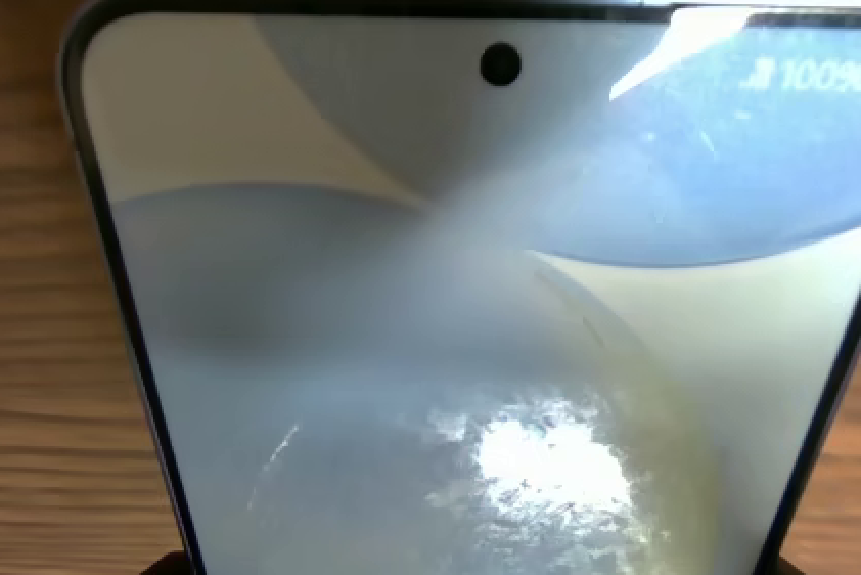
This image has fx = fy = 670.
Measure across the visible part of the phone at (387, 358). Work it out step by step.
True span ≈ 7.3 cm
Endpoints: (133, 358), (853, 358)
Span in the image = 853 − 133 = 720 px
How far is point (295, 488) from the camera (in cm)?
7.4
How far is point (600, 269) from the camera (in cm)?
6.2
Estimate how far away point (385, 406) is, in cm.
6.9
